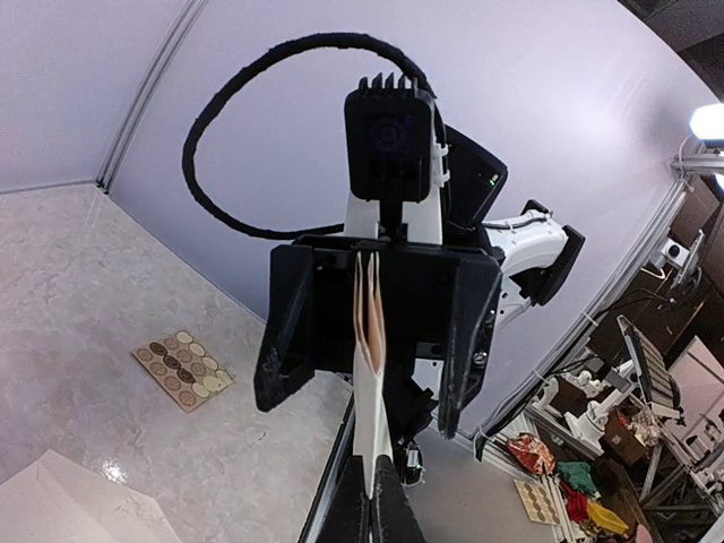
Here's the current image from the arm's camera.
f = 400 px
Input: distance camera pixel x=115, y=80
Use millimetres. Leave out the unit.
Output: 631
Input: Checking: how far is pixel x=637, y=210 from my camera right now in millimetres? Leave out the unit.
Output: 644
Input: How far off is pixel x=27, y=149 from whoever took this picture in millimetres? Leave out the unit.
Output: 520
Input: I'm trying to figure out if pixel x=50, y=337 or pixel x=668, y=165 is closer to the camera. Which?
Output: pixel x=50, y=337
Input: How much more distant from the viewpoint is pixel x=584, y=472 than pixel x=619, y=345 in millimetres? Leave out the unit.
Output: 1734
Input: If I drew a straight line from pixel x=27, y=149 to pixel x=668, y=165, how long would it be in millimetres? Leave out the unit.
Output: 1211
